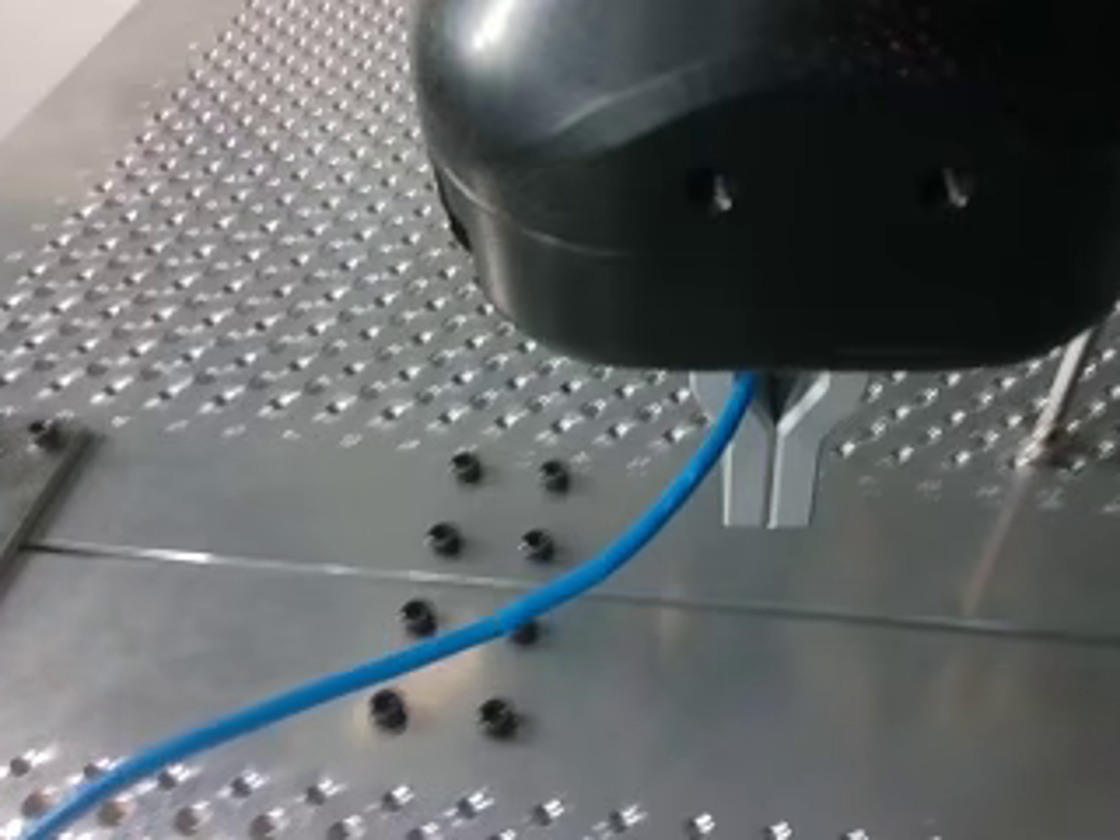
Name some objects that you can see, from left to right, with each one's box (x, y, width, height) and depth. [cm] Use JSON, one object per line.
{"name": "black screw", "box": [28, 420, 35, 32], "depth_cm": 35.1}
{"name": "black screw", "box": [368, 690, 42, 42], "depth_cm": 29.3}
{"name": "black screw", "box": [399, 598, 39, 39], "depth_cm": 31.8}
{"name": "black screw", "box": [427, 522, 35, 34], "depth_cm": 33.2}
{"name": "black screw", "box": [480, 696, 42, 42], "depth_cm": 29.7}
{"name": "black screw", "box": [522, 528, 34, 36], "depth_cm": 33.2}
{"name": "black screw", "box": [539, 458, 31, 36], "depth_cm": 35.7}
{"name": "thin metal rod", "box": [1022, 326, 80, 140], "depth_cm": 36.7}

